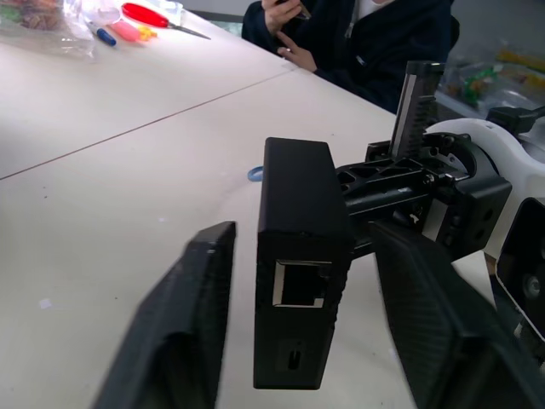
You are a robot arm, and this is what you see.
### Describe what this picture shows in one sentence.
Two dark gripper fingers are on either side of a black box with a square socket above a white table, with another black gripper on a white robot arm behind it and a person in dark clothing in the background.

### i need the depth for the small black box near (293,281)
8.6 cm

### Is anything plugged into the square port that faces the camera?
No, it's empty

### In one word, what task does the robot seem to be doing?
Grasping

